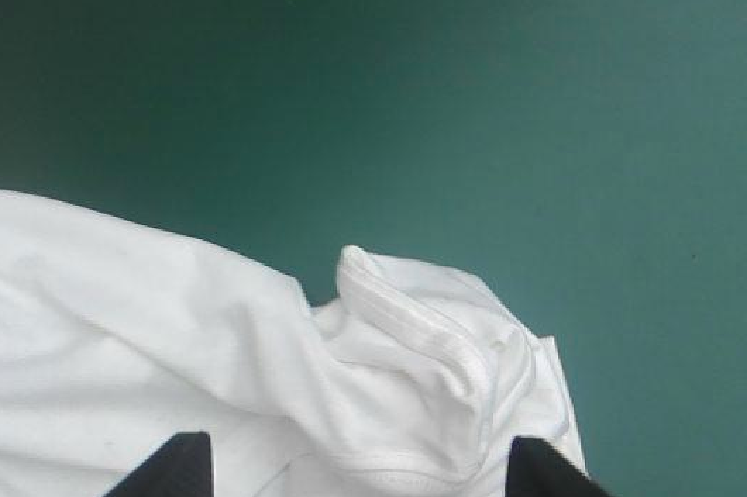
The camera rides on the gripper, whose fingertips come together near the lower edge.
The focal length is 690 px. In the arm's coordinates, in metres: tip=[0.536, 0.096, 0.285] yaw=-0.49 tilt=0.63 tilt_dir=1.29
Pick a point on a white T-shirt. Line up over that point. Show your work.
White T-shirt: at (75, 334)
Spot straight below the gripper: (406, 484)
Gap right in the picture ≈ -0.154 m
Gap up in the picture ≈ 0.064 m
Picture right, in the arm's axes = (cos(yaw), sin(yaw)) = (cos(-0.49), sin(-0.49)) = (0.882, -0.471)
Picture up, in the arm's axes = (-sin(yaw), cos(yaw)) = (0.471, 0.882)
Move = gap right × picture right + gap up × picture up = -0.154 × (0.882, -0.471) + 0.064 × (0.471, 0.882) = (-0.106, 0.129) m
New position = tip + move = (0.536, 0.096) + (-0.106, 0.129) = (0.430, 0.225) m
Distance to move = √((-0.106)² + 0.129²) = 0.167 m
Lined up before the move (within 0.02 m)? 0.167 ≥ 0.02, so no
